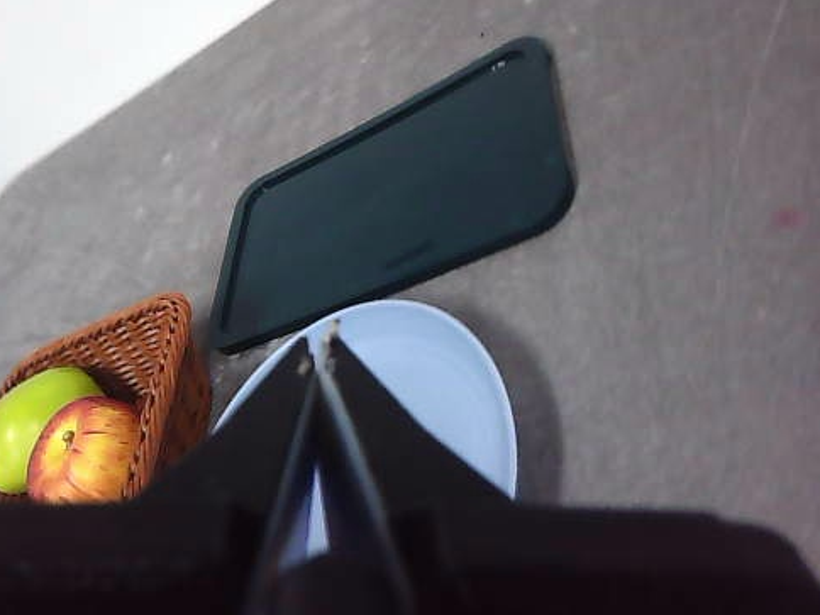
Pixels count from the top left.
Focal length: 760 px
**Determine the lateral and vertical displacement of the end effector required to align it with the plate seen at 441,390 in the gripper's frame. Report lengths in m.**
0.059 to the right; 0.144 down

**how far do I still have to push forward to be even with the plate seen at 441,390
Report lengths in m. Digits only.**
0.209

